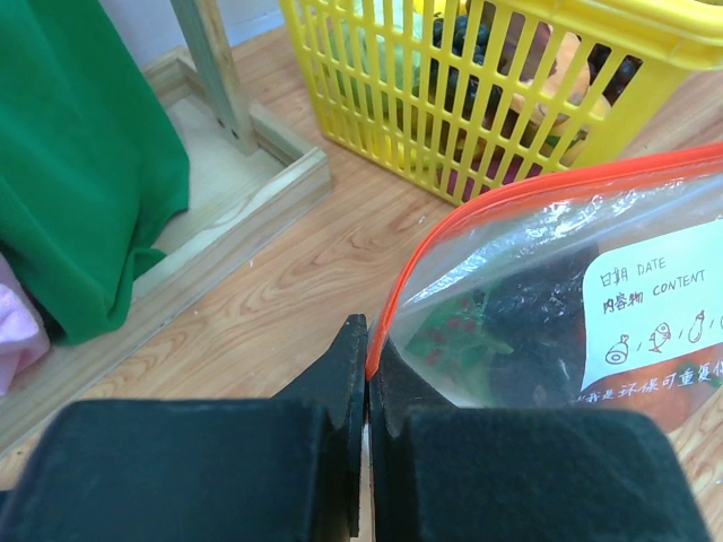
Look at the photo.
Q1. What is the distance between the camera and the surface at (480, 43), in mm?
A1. Maybe 272 millimeters.

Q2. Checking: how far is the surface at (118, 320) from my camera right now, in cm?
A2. That's 29.7 centimeters.

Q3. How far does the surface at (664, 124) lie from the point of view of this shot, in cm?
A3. Close to 48.1 centimeters.

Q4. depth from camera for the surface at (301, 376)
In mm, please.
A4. The depth is 95 millimeters.

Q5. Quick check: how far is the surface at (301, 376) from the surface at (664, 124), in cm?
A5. That's roughly 54.9 centimeters.

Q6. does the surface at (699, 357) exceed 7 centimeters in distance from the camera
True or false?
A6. True

